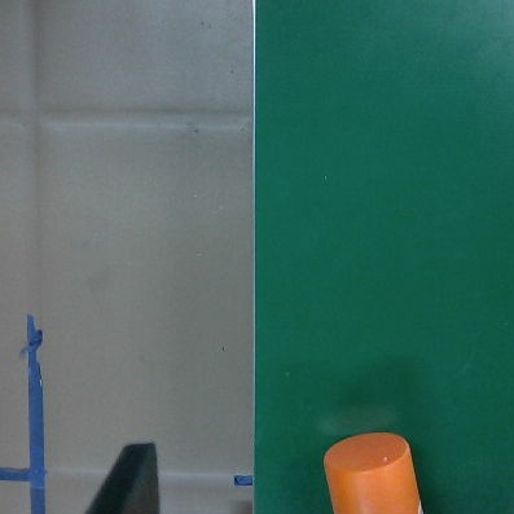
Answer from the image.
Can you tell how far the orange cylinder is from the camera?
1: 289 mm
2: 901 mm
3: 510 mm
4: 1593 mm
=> 1
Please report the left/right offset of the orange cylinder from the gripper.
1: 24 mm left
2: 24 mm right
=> 2
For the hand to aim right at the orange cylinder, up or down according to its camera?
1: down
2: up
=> 1
